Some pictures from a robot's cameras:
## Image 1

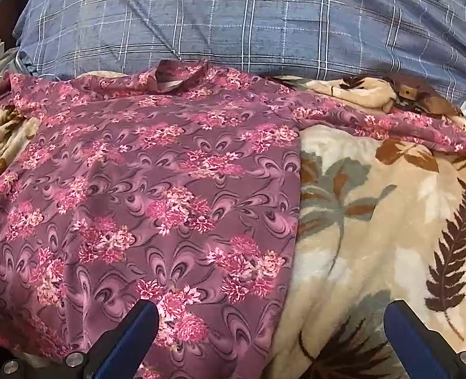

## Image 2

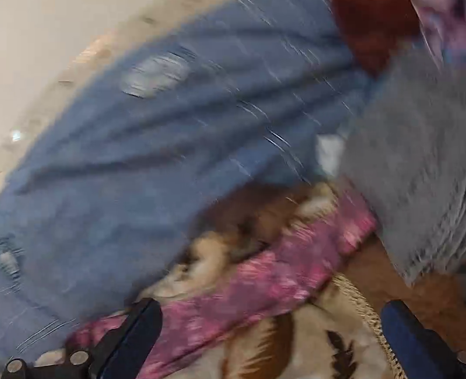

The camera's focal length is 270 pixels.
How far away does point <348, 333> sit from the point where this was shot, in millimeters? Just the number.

227

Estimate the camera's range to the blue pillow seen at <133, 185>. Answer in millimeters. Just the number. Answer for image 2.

444

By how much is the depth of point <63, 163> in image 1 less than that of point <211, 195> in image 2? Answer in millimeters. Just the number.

137

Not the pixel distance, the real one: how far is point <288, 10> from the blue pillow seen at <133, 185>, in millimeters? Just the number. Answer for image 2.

419

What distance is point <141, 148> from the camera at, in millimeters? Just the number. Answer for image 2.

427

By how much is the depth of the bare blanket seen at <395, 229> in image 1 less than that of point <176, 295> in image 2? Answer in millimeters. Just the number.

187

